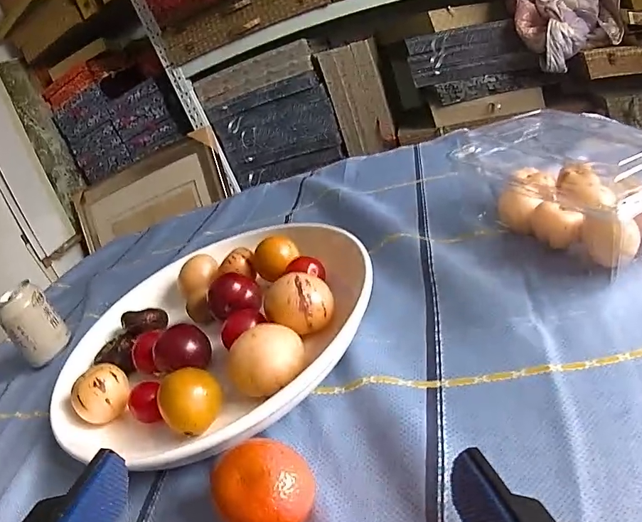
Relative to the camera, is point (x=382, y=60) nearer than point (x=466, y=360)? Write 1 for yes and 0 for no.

0

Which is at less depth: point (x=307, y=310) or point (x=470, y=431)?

point (x=470, y=431)

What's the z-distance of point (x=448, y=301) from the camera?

27.8 centimeters

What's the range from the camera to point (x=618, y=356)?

18.7 centimeters

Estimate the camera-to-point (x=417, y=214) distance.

41.4 centimeters

